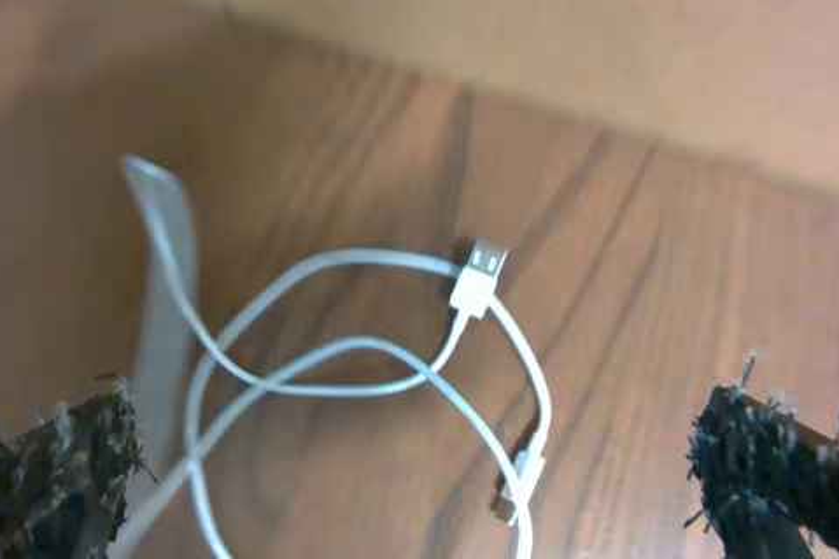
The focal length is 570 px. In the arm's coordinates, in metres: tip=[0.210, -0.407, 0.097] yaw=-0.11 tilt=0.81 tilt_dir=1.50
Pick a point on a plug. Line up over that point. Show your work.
Plug: pixel (473, 288)
Spot straight below the gripper: (414, 459)
Offset right in the image ≈ 0.023 m
Offset up in the image ≈ 0.059 m
Image right, in the arm's axes = (cos(yaw), sin(yaw)) = (cos(-0.11), sin(-0.11)) = (0.994, -0.110)
Image up, in the arm's axes = (-sin(yaw), cos(yaw)) = (0.110, 0.994)
Move = offset right · image right + offset up · image up = 0.023 · (0.994, -0.110) + 0.059 · (0.110, 0.994) = (0.029, 0.056) m
Target = tip + move = (0.210, -0.407) + (0.029, 0.056) = (0.239, -0.351) m
Distance to move = √(0.029² + 0.056²) = 0.063 m
Lined up before moving (within 0.02 m)? 0.063 ≥ 0.02, so no
